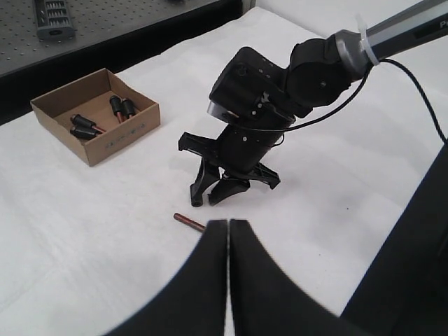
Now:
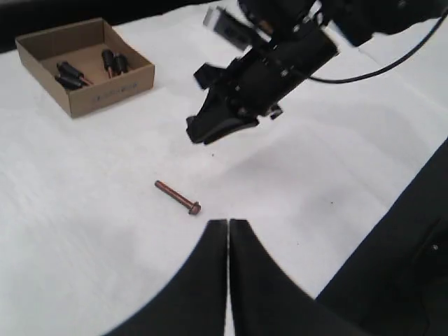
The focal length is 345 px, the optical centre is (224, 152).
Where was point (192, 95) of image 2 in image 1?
[198, 125]
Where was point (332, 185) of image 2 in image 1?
[346, 192]
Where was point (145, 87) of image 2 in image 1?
[153, 125]
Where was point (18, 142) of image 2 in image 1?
[45, 197]
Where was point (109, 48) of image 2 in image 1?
[116, 94]
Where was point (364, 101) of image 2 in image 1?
[366, 102]
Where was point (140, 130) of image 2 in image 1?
[154, 167]
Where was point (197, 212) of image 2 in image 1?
hidden
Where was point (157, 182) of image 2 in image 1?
[175, 215]
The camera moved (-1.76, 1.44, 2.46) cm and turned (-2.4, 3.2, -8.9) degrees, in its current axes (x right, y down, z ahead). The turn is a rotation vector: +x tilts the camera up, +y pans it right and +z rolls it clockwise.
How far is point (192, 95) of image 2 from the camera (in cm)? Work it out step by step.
Match in image 1: (198, 125)
Lens distortion: small
With the camera's turn undone = (198, 125) rotated by (2.4, -3.2, 8.9) degrees = (184, 105)
Disparity in y = 105 - 95 = 10 px
Pixels from centre = 105 - 152 = -47 px
Depth = (focal length × move down - pixels from centre × move ahead) / disparity = (345 × 1.44 - (-47) × 2.46) / 10 = (496.8 - (-115.62)) / 10 = 612.42 / 10 = 61.2 cm
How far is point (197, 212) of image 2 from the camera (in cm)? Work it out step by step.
Match in image 1: hidden, so can't triangulate
Depth ≈ 46.3 cm
